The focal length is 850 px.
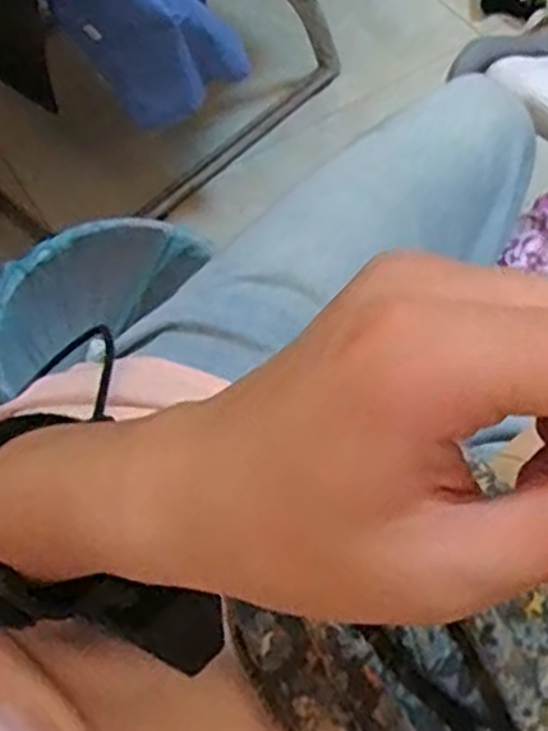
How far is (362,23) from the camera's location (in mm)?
1457

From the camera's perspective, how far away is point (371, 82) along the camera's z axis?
4.625ft

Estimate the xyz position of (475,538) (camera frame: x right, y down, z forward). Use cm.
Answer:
(4.0, 3.4, 17.3)

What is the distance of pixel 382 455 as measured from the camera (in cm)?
16.5

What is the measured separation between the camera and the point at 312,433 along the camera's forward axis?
0.170 meters

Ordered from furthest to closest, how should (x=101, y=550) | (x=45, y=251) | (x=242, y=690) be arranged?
(x=45, y=251) → (x=242, y=690) → (x=101, y=550)

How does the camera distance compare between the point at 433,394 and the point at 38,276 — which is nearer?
the point at 433,394

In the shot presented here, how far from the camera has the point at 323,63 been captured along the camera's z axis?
1.332 m

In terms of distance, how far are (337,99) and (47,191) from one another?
20.32 inches

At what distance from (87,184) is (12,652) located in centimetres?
120.0

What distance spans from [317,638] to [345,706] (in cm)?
2.5

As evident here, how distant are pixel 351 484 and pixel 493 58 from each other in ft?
2.498

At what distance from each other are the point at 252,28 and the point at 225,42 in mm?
329

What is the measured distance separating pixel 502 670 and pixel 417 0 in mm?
1381

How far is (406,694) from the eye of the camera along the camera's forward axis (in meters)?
0.361

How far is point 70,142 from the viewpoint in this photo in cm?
138.9

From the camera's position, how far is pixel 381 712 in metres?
0.312

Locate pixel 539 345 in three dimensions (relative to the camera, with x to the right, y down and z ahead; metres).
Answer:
(0.049, -0.004, 0.157)

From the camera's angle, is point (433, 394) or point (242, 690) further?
point (242, 690)

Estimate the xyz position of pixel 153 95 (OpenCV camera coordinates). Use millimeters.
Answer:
(-148, -334, 1026)

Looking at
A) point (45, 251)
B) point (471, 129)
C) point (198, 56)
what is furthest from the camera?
point (198, 56)

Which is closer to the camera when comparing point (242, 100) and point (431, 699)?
point (431, 699)

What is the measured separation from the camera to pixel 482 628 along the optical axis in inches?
13.43
